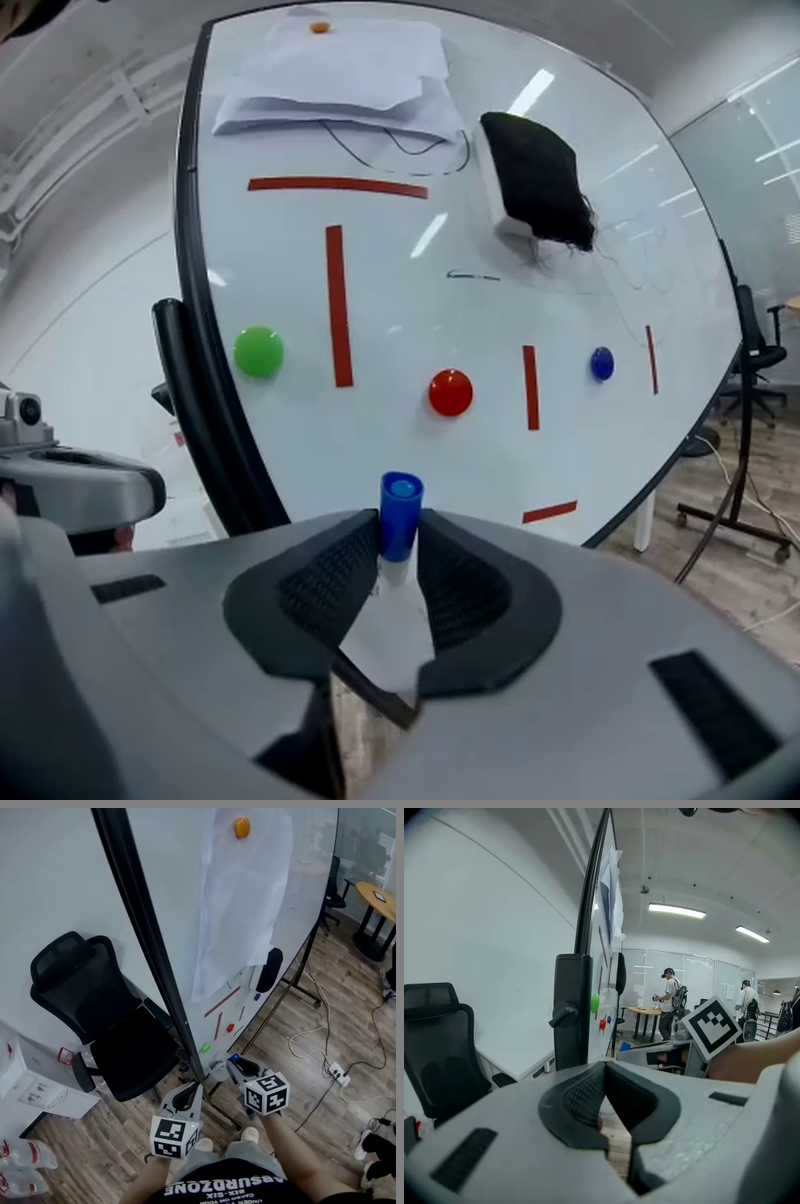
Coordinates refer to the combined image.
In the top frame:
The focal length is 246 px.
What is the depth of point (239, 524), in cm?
12.7
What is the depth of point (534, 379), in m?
0.175
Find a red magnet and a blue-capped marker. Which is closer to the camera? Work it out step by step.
Red magnet: at (451, 394), depth: about 15.5 cm
Blue-capped marker: at (399, 517), depth: about 10.0 cm
Depths: 10.0 < 15.5
Closer: blue-capped marker
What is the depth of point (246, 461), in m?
0.134
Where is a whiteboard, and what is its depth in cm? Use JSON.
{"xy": [609, 446], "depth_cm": 19.6}
